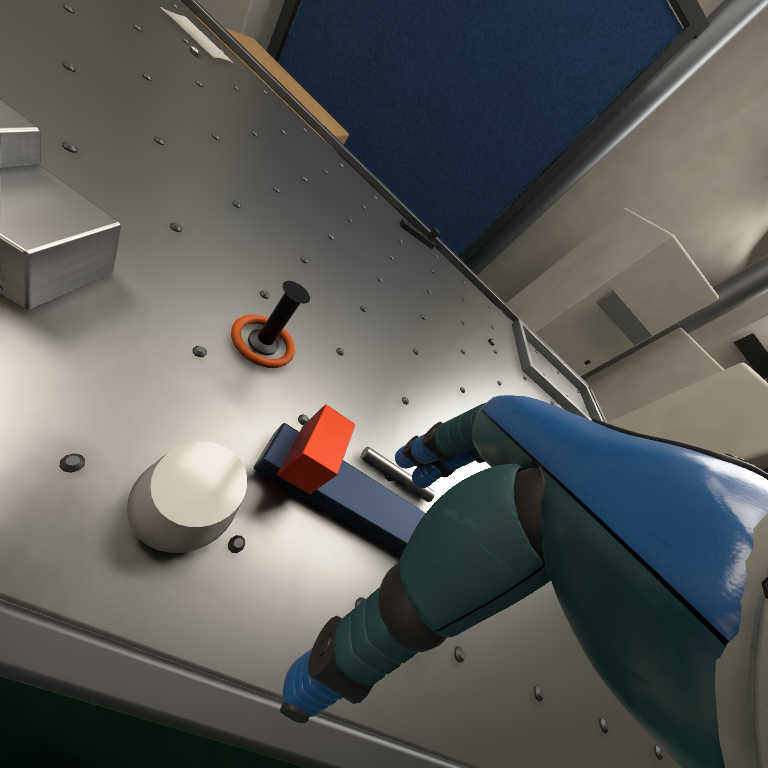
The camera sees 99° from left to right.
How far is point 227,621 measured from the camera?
38.5 cm

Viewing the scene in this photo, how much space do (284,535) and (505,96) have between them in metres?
3.52

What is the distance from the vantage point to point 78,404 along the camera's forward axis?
408 mm

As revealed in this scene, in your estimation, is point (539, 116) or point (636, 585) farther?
point (539, 116)

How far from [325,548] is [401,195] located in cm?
344.4

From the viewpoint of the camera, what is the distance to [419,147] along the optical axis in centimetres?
294.5

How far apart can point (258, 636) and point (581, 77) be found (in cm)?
375.8

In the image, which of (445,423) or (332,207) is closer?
(445,423)

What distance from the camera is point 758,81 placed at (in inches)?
110.72

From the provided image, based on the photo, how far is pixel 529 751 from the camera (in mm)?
536

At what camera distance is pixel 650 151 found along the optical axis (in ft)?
10.56

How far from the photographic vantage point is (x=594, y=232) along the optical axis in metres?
3.36

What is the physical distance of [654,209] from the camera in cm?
349.7

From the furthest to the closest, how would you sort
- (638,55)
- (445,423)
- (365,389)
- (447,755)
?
(638,55), (365,389), (447,755), (445,423)

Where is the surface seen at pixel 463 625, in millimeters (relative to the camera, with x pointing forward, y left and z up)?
(81, -20, -60)

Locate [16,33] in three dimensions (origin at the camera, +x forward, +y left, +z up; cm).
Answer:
(68.7, 77.6, 74.0)

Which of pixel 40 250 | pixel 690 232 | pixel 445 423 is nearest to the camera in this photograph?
pixel 445 423

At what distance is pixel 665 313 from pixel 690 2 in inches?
81.39

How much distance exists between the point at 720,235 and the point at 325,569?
5.17 meters

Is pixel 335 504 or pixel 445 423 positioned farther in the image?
pixel 335 504

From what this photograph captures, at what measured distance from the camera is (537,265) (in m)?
4.07

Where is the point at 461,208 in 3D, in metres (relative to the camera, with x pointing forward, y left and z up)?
(3.182, -0.758, 1.716)

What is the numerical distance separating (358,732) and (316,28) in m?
3.96
